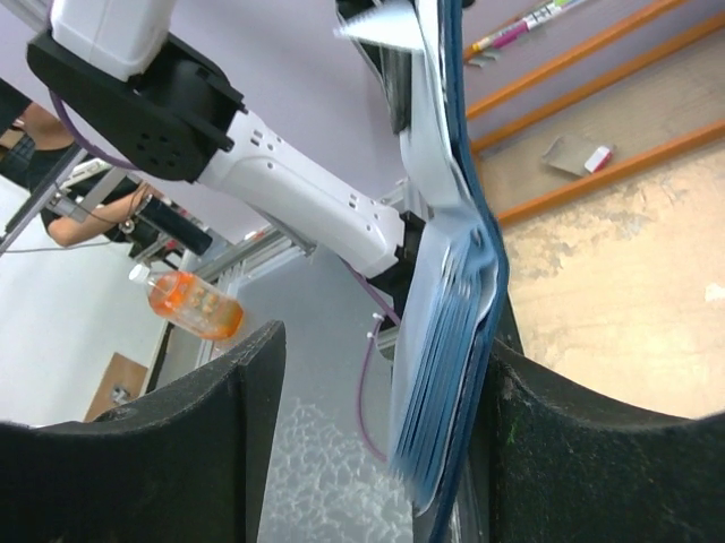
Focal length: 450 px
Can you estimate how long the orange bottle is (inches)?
8.4 inches.

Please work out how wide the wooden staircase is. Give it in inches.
I don't see the wooden staircase anywhere in the frame.

